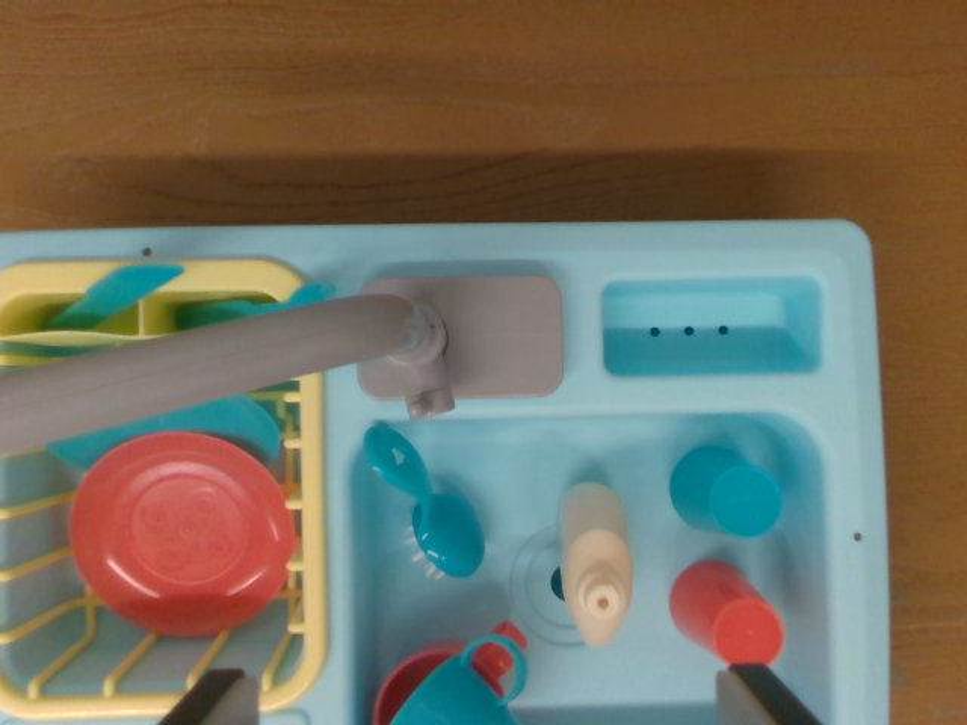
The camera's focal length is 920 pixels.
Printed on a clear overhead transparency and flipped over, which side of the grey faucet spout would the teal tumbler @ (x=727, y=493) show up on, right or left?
left
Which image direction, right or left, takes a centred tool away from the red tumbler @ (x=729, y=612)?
left
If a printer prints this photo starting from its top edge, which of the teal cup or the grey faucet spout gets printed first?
the grey faucet spout
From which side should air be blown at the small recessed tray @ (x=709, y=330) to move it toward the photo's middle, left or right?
right
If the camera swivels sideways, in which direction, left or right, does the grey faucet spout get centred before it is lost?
left
